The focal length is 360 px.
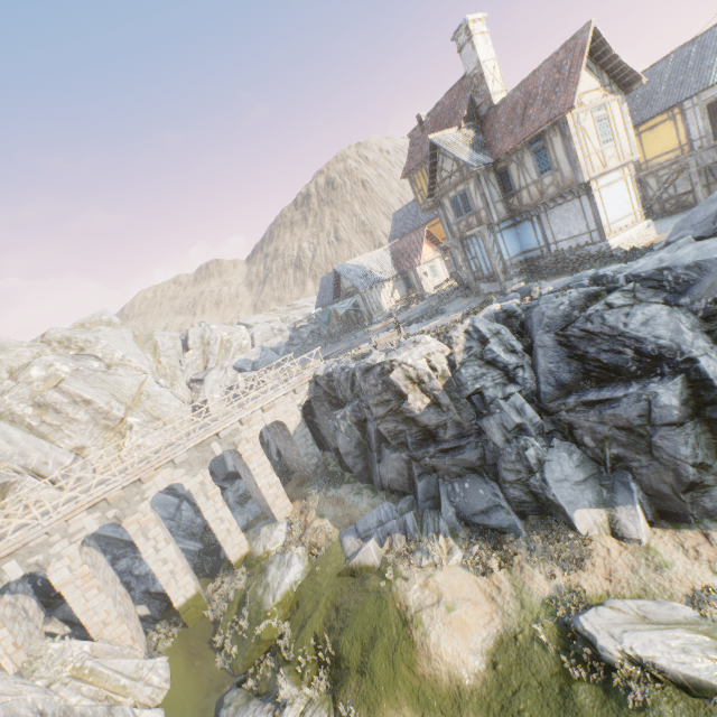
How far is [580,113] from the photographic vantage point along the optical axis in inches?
639

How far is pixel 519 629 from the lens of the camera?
11.3m

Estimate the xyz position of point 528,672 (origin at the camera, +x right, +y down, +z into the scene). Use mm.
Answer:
(4849, 8978, 10242)

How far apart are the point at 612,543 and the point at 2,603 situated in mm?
24021

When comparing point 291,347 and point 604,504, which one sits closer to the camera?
point 604,504

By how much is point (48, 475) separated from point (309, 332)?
27.3 metres

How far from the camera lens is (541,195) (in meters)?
18.5

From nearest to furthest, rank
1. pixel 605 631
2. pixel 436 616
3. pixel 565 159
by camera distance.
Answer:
pixel 605 631, pixel 436 616, pixel 565 159

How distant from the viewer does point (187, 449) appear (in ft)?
60.0

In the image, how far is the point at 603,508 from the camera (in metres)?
12.8

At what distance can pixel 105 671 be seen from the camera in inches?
568

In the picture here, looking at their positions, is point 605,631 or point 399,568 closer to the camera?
point 605,631

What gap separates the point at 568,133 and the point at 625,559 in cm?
1730

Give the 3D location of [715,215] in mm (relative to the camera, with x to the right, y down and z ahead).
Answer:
(13491, -5401, 13555)

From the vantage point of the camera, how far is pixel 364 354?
20.3 meters

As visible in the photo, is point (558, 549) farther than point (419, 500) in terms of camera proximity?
No

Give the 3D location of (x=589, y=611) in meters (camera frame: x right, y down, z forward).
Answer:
(6.89, 7.53, 10.68)

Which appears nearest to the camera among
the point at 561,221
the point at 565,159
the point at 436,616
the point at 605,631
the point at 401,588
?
the point at 605,631

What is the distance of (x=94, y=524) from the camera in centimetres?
1609

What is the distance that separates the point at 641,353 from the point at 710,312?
8.44 feet

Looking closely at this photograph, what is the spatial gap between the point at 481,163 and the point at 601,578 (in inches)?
762

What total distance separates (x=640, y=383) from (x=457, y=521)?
8864 mm

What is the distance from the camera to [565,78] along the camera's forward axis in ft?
52.3
